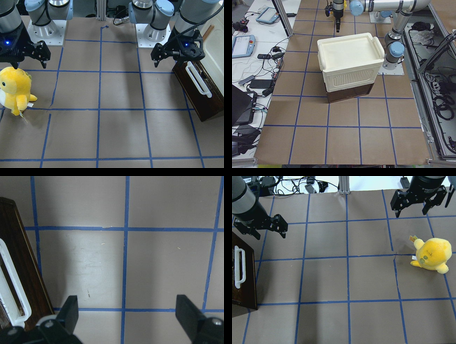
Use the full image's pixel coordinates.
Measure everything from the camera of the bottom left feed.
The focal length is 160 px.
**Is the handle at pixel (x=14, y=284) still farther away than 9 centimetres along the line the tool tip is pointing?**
yes

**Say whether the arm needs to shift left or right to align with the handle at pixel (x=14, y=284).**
left

